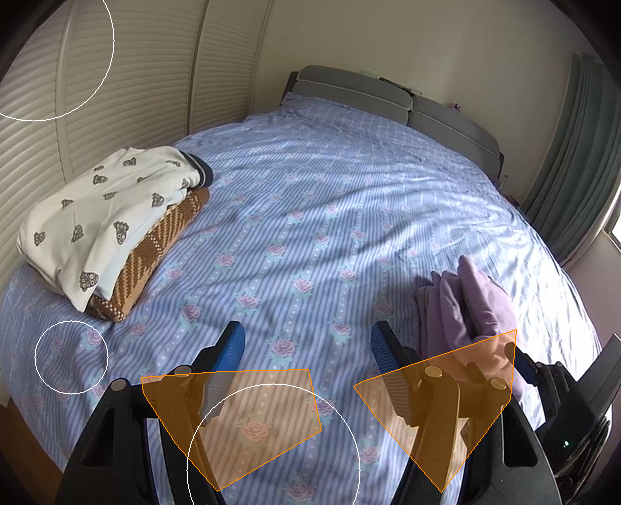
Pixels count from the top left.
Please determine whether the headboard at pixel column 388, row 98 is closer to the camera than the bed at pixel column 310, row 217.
No.

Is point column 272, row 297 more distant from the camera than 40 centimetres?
No.

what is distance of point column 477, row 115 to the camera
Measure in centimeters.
141.2

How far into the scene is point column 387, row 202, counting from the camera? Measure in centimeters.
48.1

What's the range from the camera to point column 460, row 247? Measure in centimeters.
42.8

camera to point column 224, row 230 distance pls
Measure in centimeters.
32.1

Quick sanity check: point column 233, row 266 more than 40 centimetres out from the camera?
No.

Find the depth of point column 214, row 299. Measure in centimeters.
24.4

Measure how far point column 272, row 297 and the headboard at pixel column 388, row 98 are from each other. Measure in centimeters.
183.1

